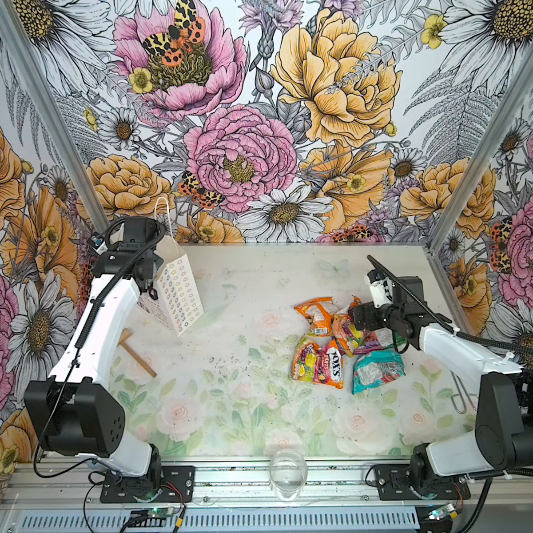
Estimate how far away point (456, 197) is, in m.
1.09
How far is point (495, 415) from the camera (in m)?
0.45
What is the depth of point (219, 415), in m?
0.85
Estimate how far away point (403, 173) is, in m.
1.05
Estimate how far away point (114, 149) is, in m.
0.99
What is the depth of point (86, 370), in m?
0.44
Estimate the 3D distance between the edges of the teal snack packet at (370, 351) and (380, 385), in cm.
9.2
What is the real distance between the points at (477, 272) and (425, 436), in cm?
53.1
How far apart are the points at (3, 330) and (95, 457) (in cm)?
45.8
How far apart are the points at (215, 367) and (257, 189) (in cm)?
56.9
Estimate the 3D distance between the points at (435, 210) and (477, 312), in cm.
36.9
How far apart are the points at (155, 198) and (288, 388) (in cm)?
73.7
